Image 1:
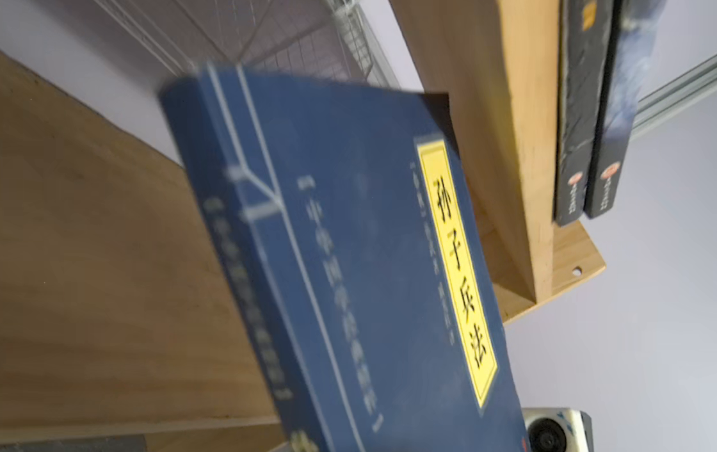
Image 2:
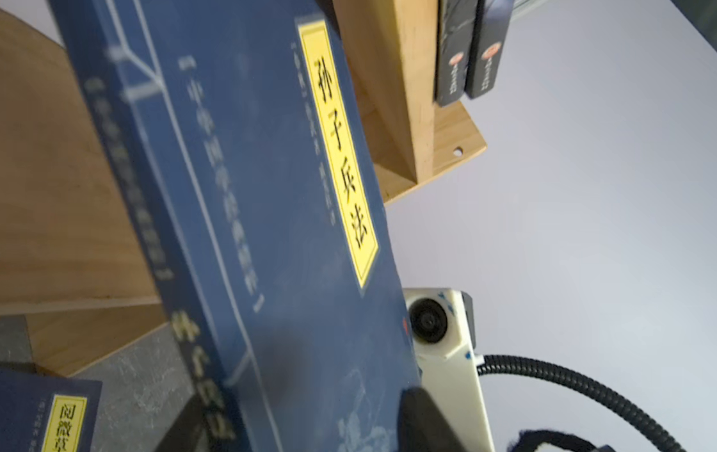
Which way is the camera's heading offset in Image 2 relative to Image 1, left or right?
right
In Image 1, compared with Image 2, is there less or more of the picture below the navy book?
less
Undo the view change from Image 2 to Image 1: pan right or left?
right
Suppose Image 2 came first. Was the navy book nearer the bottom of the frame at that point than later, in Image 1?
no
